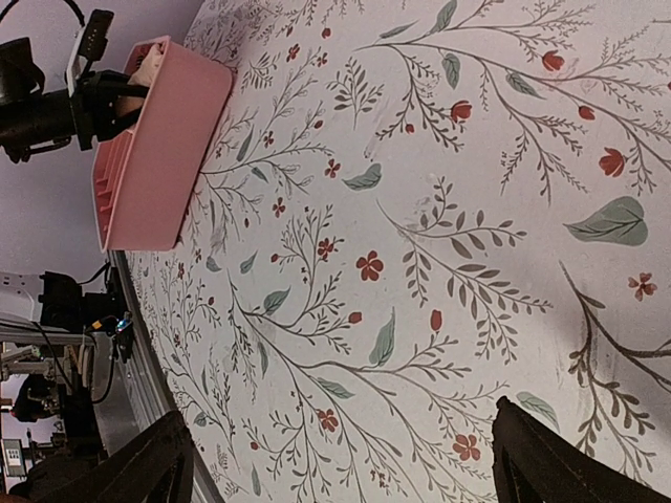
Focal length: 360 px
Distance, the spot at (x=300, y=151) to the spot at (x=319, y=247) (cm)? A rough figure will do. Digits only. 7
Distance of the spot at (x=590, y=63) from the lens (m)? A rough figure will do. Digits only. 0.12
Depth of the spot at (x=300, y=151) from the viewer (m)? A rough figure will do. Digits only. 0.24
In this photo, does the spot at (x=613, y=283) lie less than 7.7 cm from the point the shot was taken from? Nope
